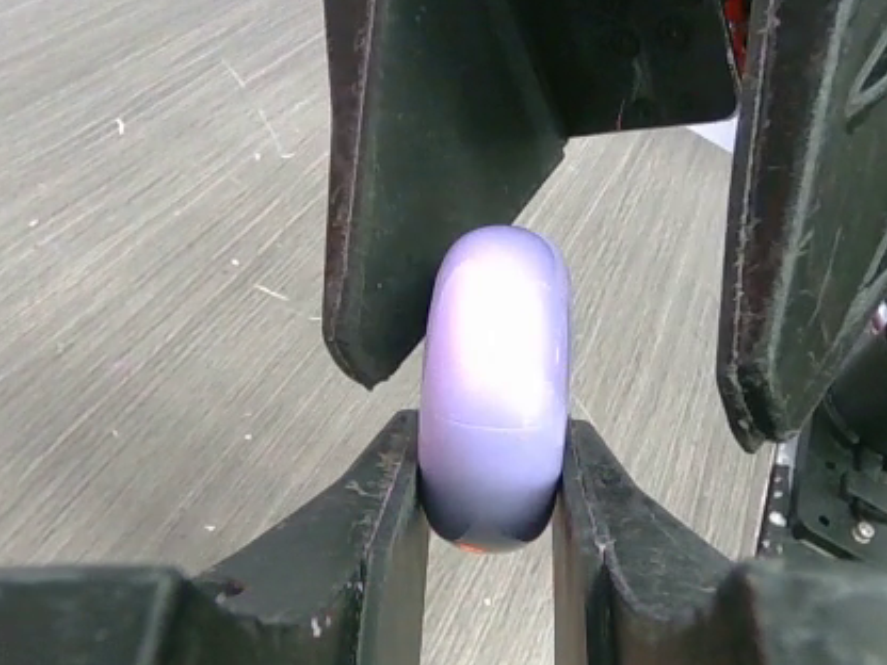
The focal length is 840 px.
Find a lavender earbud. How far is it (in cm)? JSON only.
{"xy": [497, 350], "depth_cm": 10.9}
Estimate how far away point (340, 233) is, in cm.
12.7
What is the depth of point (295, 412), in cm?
36.3
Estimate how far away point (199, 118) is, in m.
0.472
